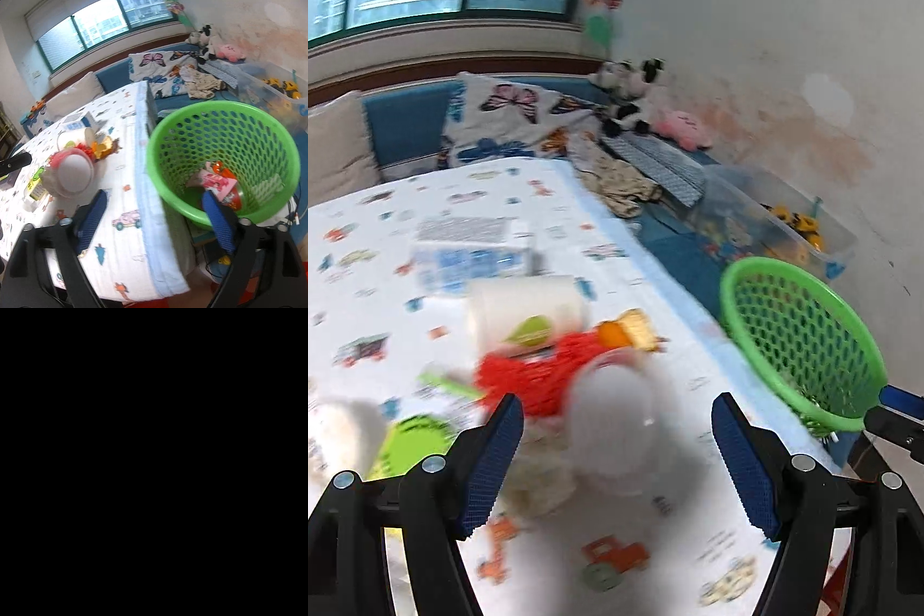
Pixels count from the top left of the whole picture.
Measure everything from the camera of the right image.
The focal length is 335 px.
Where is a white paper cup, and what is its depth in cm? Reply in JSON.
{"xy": [524, 313], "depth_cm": 22.3}
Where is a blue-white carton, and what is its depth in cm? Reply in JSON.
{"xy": [469, 263], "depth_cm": 26.1}
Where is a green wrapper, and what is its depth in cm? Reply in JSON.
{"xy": [415, 442], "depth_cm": 15.3}
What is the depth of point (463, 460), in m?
0.076
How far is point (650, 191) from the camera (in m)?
1.094
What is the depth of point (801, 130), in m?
0.816
